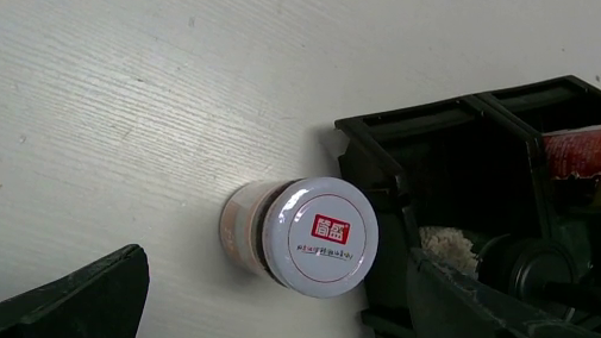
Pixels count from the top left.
teleop check: sideways distance from claw to the white-lidded jar at (x=305, y=233)?
Answer: Right: 0.4 inches.
Need the left-right offset of the red label at (x=329, y=229) wrt the fingertips.
[A] right: 0.9 inches
[B] left: 0.9 inches
Answer: A
how far do I still have to push forward to be even with the red label at (x=329, y=229)
[A] 4.5 inches
[B] 2.2 inches
Answer: B
How far does the arm still need to advance before the fingertips are even with the white-lidded jar at (x=305, y=233)?
[A] 2.9 inches
[B] 2.0 inches
Answer: B
